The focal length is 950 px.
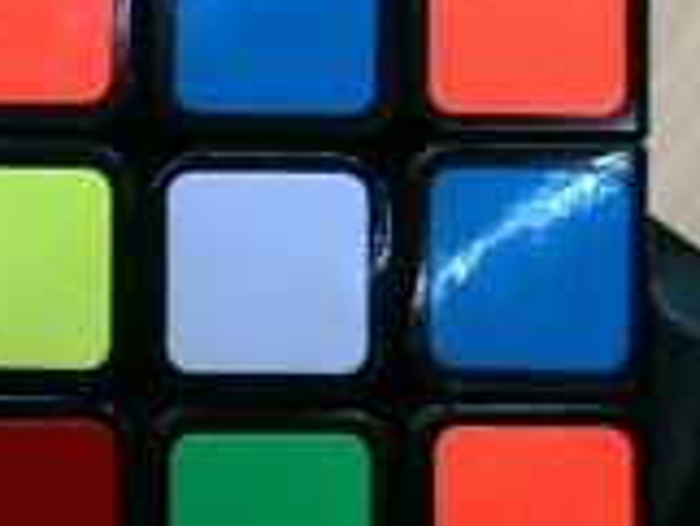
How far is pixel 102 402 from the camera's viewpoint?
0.073 m

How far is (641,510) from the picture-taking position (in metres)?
0.080

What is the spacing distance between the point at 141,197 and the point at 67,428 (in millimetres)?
19

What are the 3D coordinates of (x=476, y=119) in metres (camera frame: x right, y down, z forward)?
(0.009, -0.011, 0.077)

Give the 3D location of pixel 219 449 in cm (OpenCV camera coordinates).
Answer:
(-1.0, 1.5, 7.4)

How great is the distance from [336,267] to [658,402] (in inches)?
1.05

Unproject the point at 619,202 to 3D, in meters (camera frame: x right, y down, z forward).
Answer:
(0.020, -0.005, 0.080)

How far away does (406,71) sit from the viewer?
0.076 m

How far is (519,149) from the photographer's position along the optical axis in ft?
0.255

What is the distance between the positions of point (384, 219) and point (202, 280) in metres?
0.015

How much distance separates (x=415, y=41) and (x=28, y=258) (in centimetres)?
3.5

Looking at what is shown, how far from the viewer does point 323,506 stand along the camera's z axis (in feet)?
0.249

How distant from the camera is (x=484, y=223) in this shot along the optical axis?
78 millimetres

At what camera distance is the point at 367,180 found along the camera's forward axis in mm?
76

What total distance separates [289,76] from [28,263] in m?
0.025

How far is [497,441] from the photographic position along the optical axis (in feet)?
0.256

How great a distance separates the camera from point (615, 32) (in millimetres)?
79
